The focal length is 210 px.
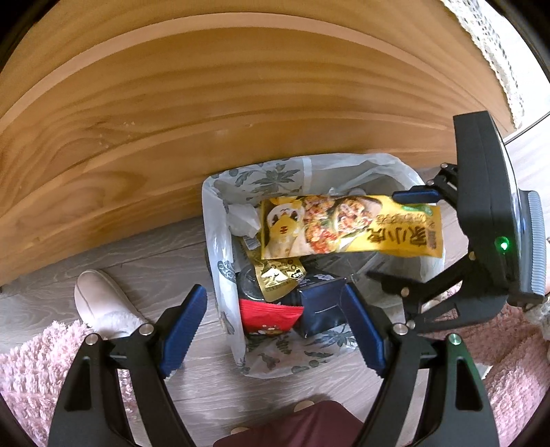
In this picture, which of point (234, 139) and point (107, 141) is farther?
point (234, 139)

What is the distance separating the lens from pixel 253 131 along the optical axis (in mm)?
152

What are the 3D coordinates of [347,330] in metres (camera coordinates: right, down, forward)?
(0.083, 0.110, 0.209)

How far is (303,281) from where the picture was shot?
0.241m

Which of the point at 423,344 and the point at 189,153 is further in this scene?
the point at 189,153

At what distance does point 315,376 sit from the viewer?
1.127 feet

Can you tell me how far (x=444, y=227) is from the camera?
0.524 meters

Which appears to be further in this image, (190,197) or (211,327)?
(211,327)

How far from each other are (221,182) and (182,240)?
0.664 feet

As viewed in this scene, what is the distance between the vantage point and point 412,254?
0.611 feet

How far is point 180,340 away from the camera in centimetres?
8.1

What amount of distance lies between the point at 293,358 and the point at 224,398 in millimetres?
249

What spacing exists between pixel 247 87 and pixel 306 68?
3.8cm

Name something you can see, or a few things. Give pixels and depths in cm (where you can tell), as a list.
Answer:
- red wrapper [268,314]: 21.1 cm
- pink shaggy rug [31,370]
- grey wood-look floor [155,260]: 33.6 cm
- trash bin [220,240]: 18.6 cm
- pale fuzzy slipper [100,303]: 23.5 cm
- gold foil packet [275,271]: 24.9 cm

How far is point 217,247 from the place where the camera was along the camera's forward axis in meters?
0.185

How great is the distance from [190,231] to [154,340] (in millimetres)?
311

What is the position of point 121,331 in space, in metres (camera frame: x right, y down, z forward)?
(-0.216, 0.141, 0.218)

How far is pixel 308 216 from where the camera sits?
22.5cm
